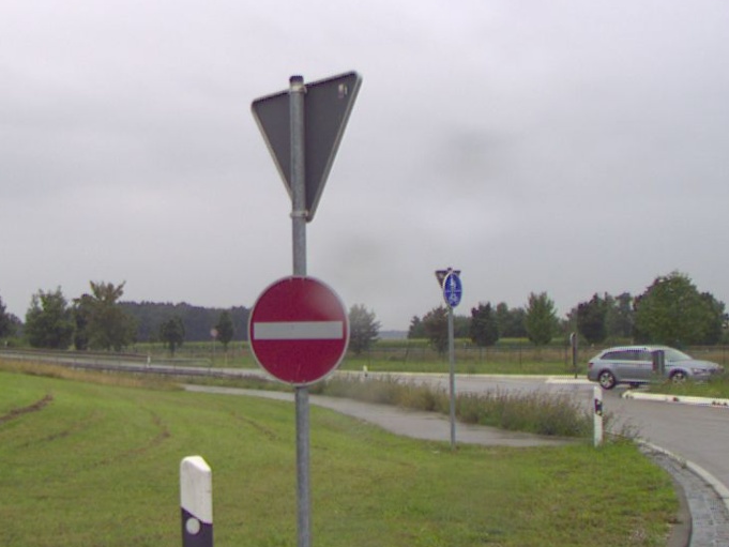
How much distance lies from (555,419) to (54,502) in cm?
1495

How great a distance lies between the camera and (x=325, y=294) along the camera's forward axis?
19.4 ft

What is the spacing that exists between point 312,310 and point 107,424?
36.8 ft

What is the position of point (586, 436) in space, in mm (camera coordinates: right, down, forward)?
(3770, 2767, 19651)

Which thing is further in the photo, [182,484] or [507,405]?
[507,405]

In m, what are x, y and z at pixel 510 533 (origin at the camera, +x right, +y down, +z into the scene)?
(1.26, 2.25, 9.84)

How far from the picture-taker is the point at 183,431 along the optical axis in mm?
16706

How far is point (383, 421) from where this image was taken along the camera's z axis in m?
24.0

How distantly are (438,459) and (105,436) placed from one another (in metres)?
5.01

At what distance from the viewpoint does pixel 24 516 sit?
28.6ft

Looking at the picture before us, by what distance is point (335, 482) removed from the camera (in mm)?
12446

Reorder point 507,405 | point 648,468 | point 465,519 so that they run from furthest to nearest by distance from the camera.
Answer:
1. point 507,405
2. point 648,468
3. point 465,519

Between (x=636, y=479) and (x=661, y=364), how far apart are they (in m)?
23.2

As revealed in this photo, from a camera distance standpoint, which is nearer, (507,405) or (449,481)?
(449,481)

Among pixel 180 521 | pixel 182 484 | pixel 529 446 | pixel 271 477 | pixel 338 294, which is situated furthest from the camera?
pixel 529 446

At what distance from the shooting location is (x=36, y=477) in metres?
11.0

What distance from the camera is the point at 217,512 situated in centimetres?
998

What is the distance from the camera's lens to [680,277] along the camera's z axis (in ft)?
182

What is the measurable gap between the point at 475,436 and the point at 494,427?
1.93 m

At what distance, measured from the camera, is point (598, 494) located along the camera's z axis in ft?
40.9

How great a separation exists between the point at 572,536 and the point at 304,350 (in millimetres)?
4671

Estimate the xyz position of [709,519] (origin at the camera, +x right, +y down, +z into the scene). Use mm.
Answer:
(3307, 2351, 11217)

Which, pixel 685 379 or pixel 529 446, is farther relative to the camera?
pixel 685 379
